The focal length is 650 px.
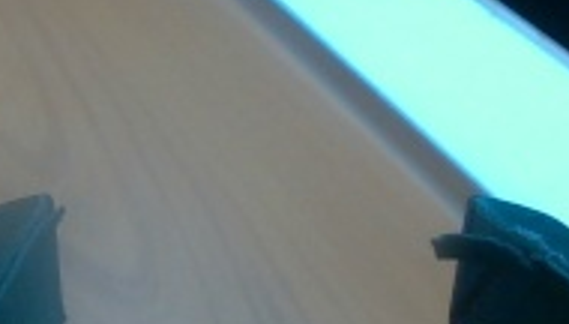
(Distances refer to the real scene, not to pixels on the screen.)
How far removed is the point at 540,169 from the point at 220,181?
0.578 feet

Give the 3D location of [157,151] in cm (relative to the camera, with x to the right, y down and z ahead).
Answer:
(-4.2, -0.3, 21.0)

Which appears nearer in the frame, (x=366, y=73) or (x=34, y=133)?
(x=34, y=133)

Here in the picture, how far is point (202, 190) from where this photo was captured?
8.06 inches

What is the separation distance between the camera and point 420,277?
0.22 m

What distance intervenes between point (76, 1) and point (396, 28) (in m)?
0.19

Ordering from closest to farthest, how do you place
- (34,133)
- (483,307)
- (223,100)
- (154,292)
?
(483,307), (154,292), (34,133), (223,100)

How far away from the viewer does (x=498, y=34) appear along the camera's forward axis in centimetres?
44.1

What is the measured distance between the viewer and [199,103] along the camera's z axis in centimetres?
23.9

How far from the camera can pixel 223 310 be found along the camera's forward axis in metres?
0.17

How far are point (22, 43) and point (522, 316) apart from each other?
193 mm

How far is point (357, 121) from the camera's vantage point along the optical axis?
275 mm

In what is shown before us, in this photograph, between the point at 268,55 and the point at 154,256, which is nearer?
the point at 154,256

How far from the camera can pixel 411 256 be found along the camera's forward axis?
0.22 meters

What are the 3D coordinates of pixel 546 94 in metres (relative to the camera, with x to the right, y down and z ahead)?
(0.146, -0.037, 0.394)

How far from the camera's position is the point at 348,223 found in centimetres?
22.4

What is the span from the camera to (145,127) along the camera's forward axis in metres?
0.22

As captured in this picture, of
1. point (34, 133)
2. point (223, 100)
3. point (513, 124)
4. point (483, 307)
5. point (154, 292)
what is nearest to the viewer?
point (483, 307)

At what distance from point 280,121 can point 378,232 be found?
0.06 m

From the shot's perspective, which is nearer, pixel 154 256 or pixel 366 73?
pixel 154 256

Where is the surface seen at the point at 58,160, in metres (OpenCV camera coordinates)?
(-0.067, -0.001, 0.188)

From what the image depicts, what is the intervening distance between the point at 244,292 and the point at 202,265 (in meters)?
0.01

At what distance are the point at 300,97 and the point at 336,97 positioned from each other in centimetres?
1.8
